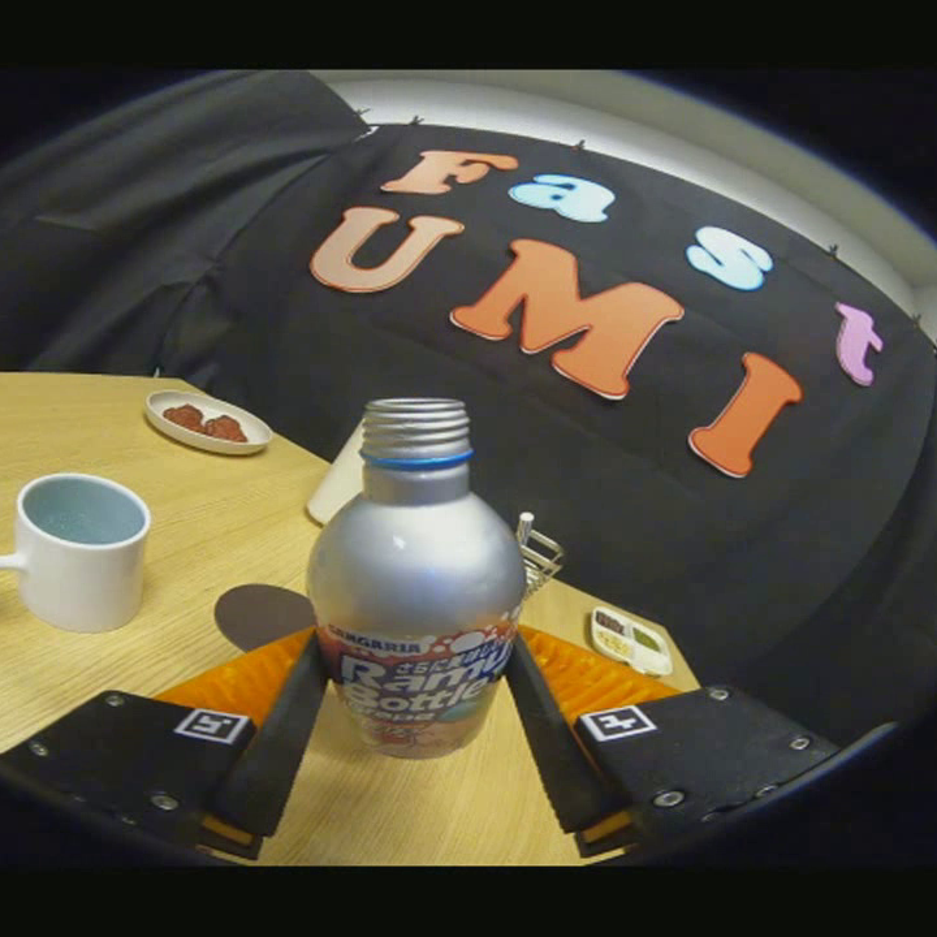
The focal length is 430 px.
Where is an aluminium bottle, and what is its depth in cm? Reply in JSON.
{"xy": [415, 581], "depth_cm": 10.0}
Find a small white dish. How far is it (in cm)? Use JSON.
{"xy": [207, 422], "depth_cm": 54.3}
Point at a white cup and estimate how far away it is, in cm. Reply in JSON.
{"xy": [81, 551], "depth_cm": 15.1}
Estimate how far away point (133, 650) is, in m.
0.195
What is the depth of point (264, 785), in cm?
6.6
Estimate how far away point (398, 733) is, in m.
0.122
